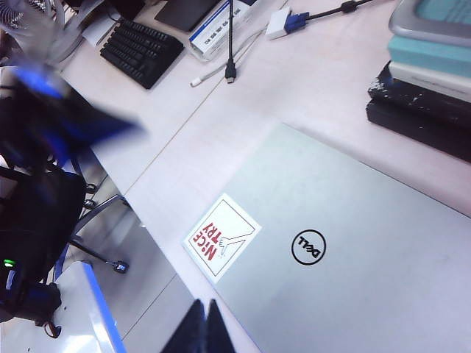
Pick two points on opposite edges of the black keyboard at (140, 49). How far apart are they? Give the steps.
True size ≈ 13.1 cm
Edge pixels: (124, 72), (155, 30)
Size in the image = √((155 − 124)² + (72 − 30)²) = 52 px
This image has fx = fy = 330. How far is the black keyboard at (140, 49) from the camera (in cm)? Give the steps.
Distance from the camera = focal length × true size ÷ size in the image = 330 × 13.1 ÷ 52 = 83.1 cm
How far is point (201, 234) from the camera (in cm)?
47.7
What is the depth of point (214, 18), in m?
0.733
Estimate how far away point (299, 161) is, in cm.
44.1
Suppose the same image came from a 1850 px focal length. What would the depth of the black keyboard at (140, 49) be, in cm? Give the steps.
Distance from the camera = focal length × true size ÷ size in the image = 1850 × 13.1 ÷ 52 = 466.1 cm
